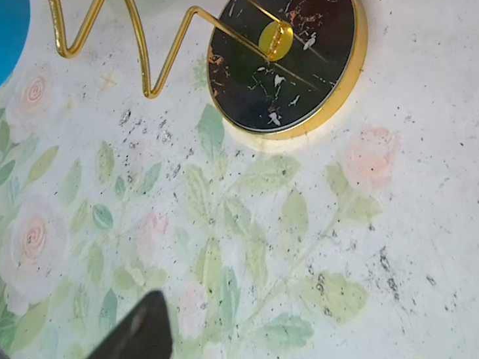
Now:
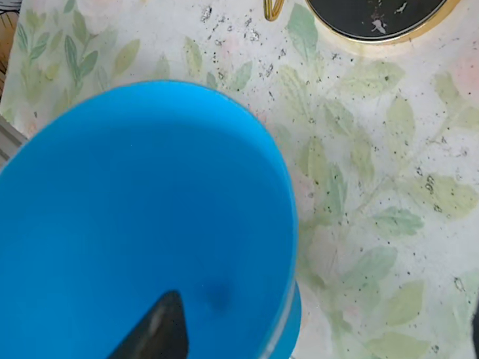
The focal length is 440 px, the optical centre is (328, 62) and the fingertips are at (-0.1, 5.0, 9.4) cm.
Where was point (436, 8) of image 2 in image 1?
[325, 99]
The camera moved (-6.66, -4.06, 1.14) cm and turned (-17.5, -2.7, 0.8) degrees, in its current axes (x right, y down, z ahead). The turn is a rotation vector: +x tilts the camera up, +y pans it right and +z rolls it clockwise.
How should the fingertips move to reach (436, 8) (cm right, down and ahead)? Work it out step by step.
Match in image 1: (325, 99)
Lens distortion: small
Corrected for the turn = (325, 99) rotated by (17.5, 2.7, -0.8) degrees = (346, -37)
Parallax in x = 346 - 436 = -90 px
Pixels from centre = 346 - 328 = 18 px
Depth = (focal length * move right - pixels from centre * move ahead) / parallax = (440 * (-6.66) - 18 * 1.14) / (-90) = (-2930.4 - 20.52) / (-90) = -2950.92 / (-90) = 32.8 cm
Right of the camera: about 8.0 cm
Down from the camera: about -3.7 cm
From the fingertips = (right, down, depth) - fingertips = (8.0, -3.7, 32.8) - (-0.1, 5.0, 9.4) = (8.1, -8.7, 23.4) cm
Between the fingers? no
